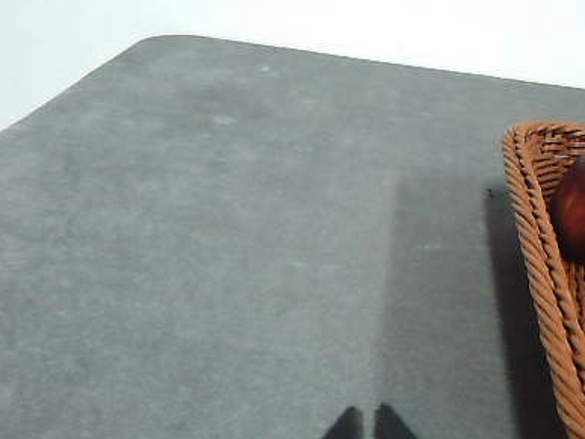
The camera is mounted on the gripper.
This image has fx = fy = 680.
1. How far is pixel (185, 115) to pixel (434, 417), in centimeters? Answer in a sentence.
The distance from pixel (185, 115) to pixel (434, 417) is 35.1 cm.
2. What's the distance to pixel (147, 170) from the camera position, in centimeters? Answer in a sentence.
Along the camera's viewing axis, pixel (147, 170) is 46.7 cm out.
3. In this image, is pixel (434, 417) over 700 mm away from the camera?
No
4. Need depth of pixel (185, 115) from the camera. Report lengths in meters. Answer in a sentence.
Relative to the camera, pixel (185, 115) sits at a depth of 0.555 m.
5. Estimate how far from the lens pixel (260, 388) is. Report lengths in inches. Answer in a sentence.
From where the picture was taken, pixel (260, 388) is about 11.4 in away.
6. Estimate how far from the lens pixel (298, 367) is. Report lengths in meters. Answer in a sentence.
In this image, the depth of pixel (298, 367) is roughly 0.302 m.
